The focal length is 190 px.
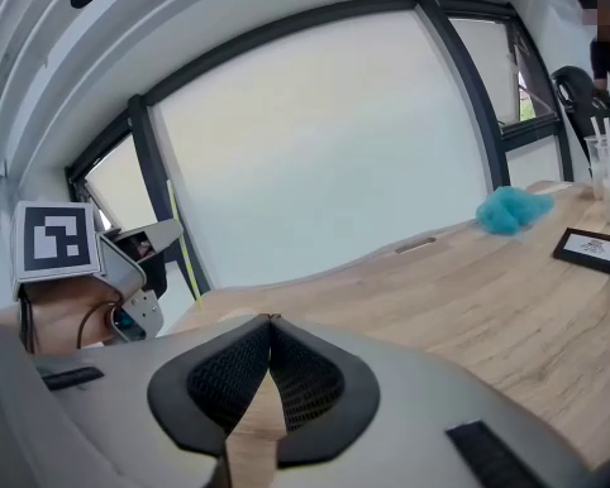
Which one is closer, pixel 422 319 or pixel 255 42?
pixel 422 319

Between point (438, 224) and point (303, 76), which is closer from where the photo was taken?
point (303, 76)

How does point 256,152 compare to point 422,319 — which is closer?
point 422,319

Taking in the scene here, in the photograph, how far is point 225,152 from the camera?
29.69 inches

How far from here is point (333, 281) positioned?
0.455 m

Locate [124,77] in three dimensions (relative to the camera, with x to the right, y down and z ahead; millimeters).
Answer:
(-776, -723, 416)

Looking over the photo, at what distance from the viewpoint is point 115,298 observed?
0.110m

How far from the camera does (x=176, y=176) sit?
0.788 meters

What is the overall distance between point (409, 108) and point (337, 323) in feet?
3.005

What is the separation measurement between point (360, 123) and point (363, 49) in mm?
374

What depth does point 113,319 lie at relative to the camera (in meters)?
0.112

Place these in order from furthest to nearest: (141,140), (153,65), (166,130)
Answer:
(166,130) > (141,140) > (153,65)

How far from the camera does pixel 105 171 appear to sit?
78.4 cm

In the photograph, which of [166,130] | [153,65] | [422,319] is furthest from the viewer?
[166,130]

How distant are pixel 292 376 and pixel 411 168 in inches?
36.39

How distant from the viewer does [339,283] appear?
1.442ft

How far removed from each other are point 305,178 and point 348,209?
0.755 ft

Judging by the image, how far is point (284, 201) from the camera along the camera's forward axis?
82.3 centimetres

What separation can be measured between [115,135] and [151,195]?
47.5 centimetres

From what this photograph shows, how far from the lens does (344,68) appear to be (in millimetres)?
640

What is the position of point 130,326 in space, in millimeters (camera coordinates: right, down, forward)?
(-152, 82, 126)

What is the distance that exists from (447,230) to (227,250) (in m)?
0.890

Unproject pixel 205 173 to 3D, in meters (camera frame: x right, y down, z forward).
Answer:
(-0.468, -0.329, 0.784)
